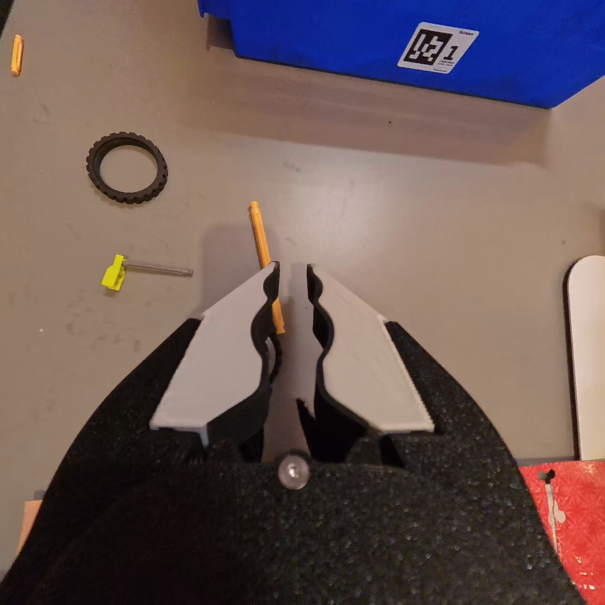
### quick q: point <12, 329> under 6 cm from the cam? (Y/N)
N

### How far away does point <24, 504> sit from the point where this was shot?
13.9 cm

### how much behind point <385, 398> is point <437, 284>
12.6 cm

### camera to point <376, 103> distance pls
20.7 cm

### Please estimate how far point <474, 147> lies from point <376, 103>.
8.5 cm

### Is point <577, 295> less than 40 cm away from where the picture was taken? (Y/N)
Y

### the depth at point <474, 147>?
21.7 cm

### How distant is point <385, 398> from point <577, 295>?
23.4 cm

